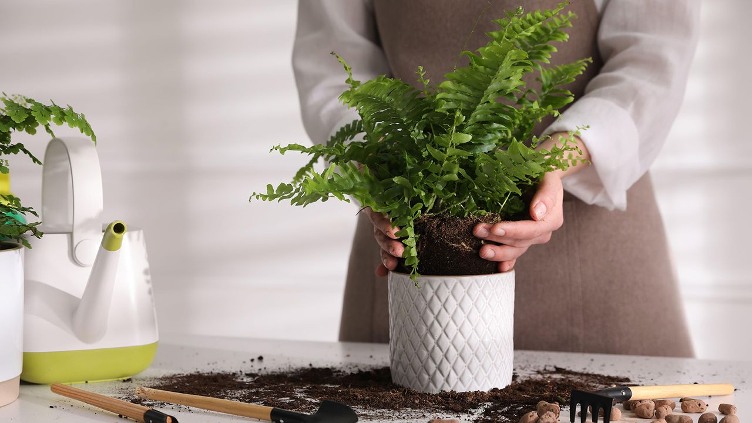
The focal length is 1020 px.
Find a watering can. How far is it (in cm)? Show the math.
Location: (84, 280)
Endpoints: (73, 138), (93, 379)
Size in pixels = √((93 - 73)² + (379 - 138)²) = 242 px
Physical size ≈ 26.6 cm
Distance from the camera = focal length × physical size / size in pixels = 1020 × 26.6 / 242 = 112.1 cm
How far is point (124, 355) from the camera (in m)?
1.141
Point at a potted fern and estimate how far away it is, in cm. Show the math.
Location: (450, 188)
Endpoints: (413, 387), (498, 19)
Size in pixels = √((498 - 413)² + (387 - 19)²) = 378 px
Physical size ≈ 38.9 cm
Distance from the camera = focal length × physical size / size in pixels = 1020 × 38.9 / 378 = 105.0 cm
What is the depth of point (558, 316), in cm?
146.8
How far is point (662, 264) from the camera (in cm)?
148.9
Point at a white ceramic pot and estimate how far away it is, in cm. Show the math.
Location: (452, 332)
Endpoints: (390, 335), (512, 327)
Size in pixels = √((512 - 390)² + (335 - 327)²) = 122 px
Physical size ≈ 12.8 cm
Distance from the camera = focal length × physical size / size in pixels = 1020 × 12.8 / 122 = 107.0 cm
